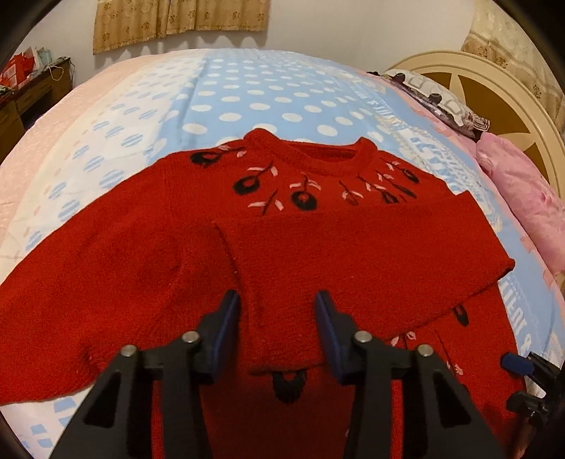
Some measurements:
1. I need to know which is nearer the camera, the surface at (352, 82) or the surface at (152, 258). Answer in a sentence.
Measured from the camera, the closer of the surface at (352, 82) and the surface at (152, 258) is the surface at (152, 258).
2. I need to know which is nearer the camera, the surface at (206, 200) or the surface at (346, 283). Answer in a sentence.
Measured from the camera, the closer of the surface at (206, 200) and the surface at (346, 283) is the surface at (346, 283).
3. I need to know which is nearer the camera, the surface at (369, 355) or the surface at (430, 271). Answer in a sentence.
Measured from the camera, the closer of the surface at (369, 355) and the surface at (430, 271) is the surface at (369, 355).
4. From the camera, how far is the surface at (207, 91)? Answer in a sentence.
By my estimate, the surface at (207, 91) is 309 mm from the camera.
